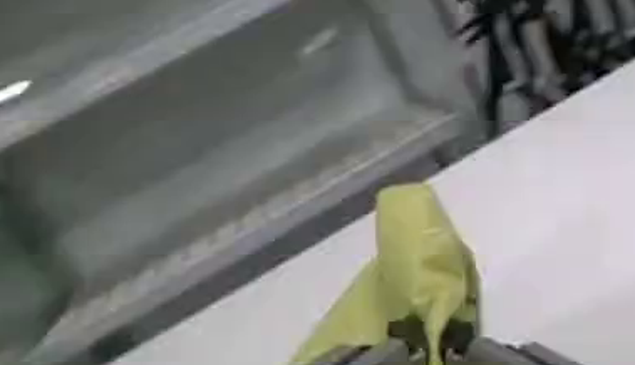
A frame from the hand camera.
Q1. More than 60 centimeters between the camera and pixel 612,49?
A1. Yep

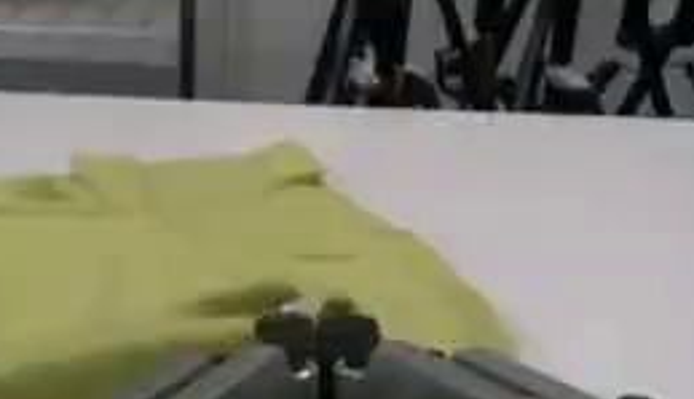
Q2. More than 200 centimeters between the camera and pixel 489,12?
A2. Nope

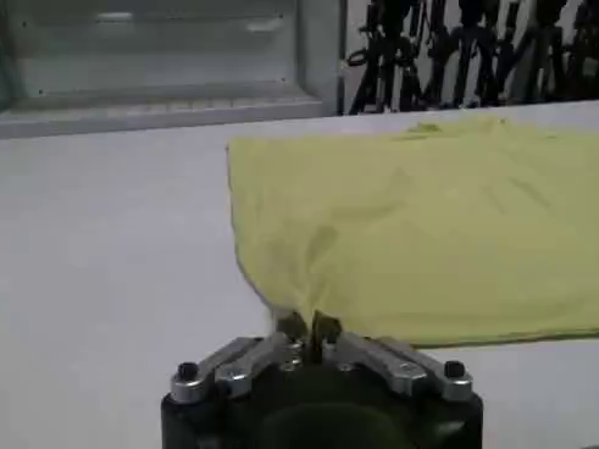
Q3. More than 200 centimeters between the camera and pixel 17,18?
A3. Nope

